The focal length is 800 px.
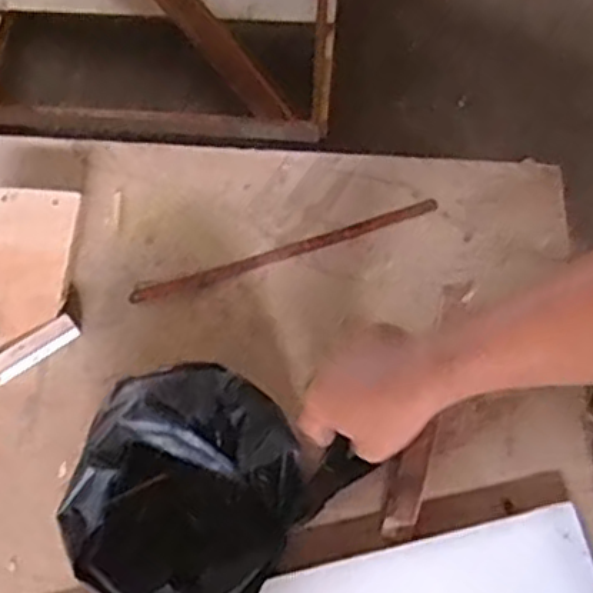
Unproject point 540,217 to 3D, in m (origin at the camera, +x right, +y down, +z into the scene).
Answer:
(0.252, -0.081, 0.806)

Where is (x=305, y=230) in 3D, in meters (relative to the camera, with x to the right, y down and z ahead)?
(0.010, -0.068, 0.817)

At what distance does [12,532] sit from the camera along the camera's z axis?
2.343ft

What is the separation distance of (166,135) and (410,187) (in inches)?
38.92

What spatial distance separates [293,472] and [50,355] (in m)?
0.245

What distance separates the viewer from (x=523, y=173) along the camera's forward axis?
2.691ft

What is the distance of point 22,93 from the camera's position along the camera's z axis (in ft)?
6.092

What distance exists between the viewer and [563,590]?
0.653 m

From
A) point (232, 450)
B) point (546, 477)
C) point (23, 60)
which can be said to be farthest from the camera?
point (23, 60)

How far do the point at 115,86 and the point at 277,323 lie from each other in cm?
122.4

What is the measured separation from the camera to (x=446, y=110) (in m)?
1.957

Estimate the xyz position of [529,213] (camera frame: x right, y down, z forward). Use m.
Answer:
(0.241, -0.086, 0.809)

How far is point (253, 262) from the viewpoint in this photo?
78.7cm

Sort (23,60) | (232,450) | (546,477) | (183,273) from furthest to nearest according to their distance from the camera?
(23,60), (183,273), (546,477), (232,450)

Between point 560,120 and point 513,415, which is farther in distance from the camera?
point 560,120

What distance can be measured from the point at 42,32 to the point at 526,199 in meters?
1.334

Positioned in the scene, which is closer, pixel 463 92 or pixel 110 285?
pixel 110 285

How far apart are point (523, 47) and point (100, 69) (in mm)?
1009

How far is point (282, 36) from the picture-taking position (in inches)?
66.07

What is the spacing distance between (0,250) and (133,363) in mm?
165

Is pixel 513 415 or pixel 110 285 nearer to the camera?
pixel 513 415

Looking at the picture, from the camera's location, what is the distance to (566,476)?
0.713 meters

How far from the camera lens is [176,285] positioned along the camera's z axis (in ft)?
2.565
